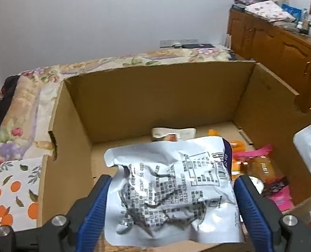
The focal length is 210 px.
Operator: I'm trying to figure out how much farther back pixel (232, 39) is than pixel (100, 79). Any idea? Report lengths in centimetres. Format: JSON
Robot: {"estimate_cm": 174.4}
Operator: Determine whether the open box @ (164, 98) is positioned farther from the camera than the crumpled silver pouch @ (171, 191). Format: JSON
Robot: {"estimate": true}
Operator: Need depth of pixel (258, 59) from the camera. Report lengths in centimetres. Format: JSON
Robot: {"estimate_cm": 170.9}
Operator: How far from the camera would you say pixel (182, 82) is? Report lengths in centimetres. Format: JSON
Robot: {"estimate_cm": 30.9}
